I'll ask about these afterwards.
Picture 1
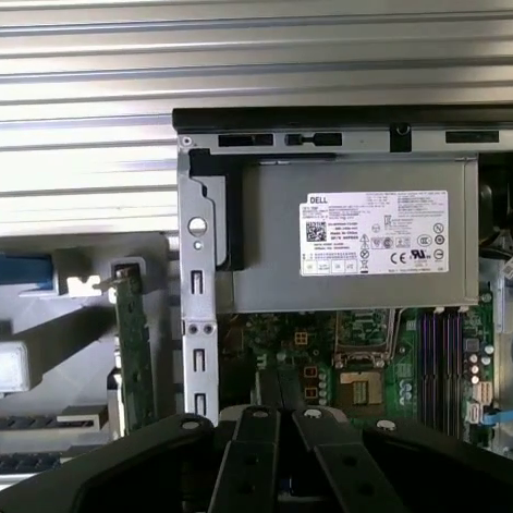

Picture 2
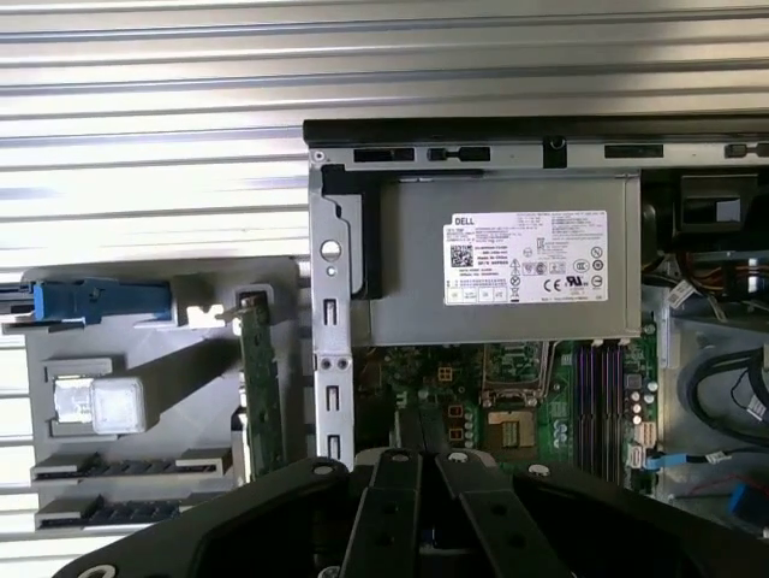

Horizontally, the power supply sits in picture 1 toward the right.
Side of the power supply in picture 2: right.
